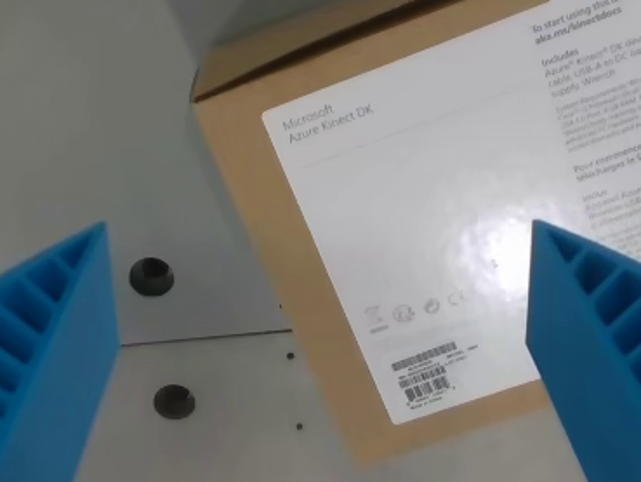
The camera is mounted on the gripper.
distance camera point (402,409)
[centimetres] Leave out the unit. 38.1
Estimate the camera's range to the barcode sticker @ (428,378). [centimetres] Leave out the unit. 37.6
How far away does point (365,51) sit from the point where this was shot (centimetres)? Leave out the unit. 32.6
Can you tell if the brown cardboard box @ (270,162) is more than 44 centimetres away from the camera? no
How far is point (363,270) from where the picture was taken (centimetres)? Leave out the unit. 35.7
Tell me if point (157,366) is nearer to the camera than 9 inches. no
